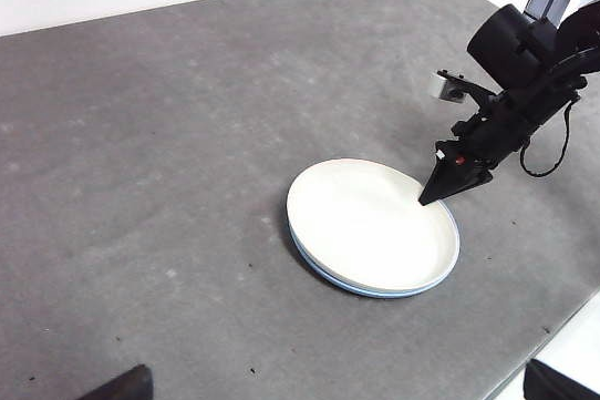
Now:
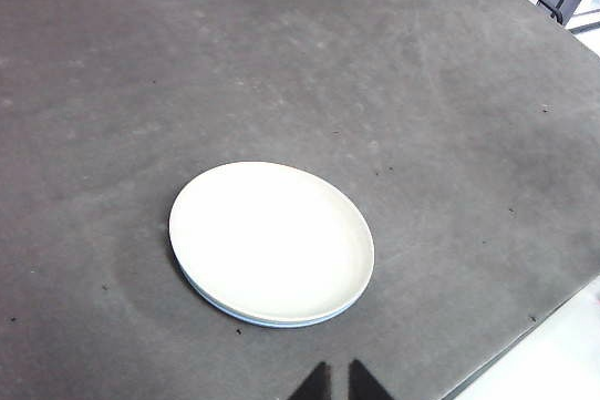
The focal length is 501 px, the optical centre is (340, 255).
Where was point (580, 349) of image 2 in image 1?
[598, 357]
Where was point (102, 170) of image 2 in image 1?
[109, 223]
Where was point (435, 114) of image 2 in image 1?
[429, 136]
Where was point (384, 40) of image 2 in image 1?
[373, 69]
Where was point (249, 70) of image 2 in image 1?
[244, 112]
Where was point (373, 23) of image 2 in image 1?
[361, 54]
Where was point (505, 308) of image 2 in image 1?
[517, 322]
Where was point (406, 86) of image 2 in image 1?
[399, 112]
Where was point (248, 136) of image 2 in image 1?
[248, 176]
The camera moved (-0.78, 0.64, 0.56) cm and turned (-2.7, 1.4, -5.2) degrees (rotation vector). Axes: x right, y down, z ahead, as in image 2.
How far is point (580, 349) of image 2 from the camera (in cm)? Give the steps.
Match in image 1: (598, 357)
Lens distortion: small
With the camera's turn undone = (598, 357) rotated by (2.7, -1.4, 5.2) degrees = (571, 353)
Shift in x = 571 − 580 = -9 px, too small to triangulate
Depth by eye ≈ 54.7 cm
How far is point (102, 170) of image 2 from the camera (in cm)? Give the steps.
Match in image 1: (109, 223)
Lens distortion: small
With the camera's turn undone = (109, 223) rotated by (2.7, -1.4, 5.2) degrees = (98, 177)
Shift in y = 177 − 170 = 7 px, too small to triangulate
Depth by eye ≈ 52.4 cm
